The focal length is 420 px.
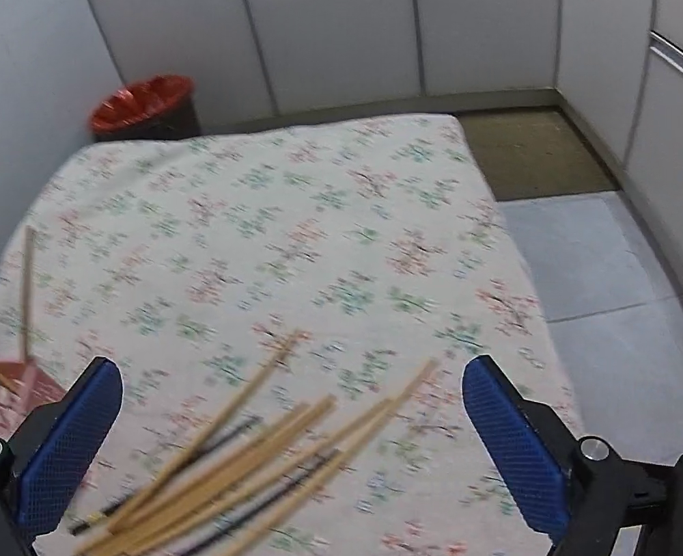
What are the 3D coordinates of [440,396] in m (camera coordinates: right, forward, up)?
(0.076, 0.304, -0.090)

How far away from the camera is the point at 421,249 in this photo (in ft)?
1.30

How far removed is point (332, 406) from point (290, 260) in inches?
6.22

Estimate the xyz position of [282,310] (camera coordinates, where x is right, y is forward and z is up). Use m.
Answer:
(-0.053, 0.376, -0.030)

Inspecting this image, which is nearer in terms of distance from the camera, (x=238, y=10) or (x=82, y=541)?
(x=82, y=541)

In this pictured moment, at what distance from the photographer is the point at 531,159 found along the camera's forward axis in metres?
0.95

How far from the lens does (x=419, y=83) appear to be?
1.00m

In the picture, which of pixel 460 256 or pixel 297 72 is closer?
pixel 460 256

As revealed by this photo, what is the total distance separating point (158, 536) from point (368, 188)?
39.6cm

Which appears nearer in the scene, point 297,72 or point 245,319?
point 245,319

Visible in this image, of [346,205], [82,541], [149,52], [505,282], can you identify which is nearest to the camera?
[82,541]

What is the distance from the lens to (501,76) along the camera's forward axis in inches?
38.72

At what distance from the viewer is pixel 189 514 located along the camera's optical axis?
10.32 inches

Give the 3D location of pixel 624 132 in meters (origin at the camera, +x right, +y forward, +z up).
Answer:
(0.626, 0.722, 0.294)

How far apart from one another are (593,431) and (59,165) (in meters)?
1.10

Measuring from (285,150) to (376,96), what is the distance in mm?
617

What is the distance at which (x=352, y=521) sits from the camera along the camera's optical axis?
0.830 ft

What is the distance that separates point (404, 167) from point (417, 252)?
13.1cm

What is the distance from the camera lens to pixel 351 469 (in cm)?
27.8

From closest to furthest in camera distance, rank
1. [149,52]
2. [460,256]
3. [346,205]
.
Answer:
[460,256] → [346,205] → [149,52]

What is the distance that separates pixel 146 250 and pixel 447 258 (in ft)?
1.08

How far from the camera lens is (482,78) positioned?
98.9 centimetres

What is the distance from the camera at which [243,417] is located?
31.5 centimetres
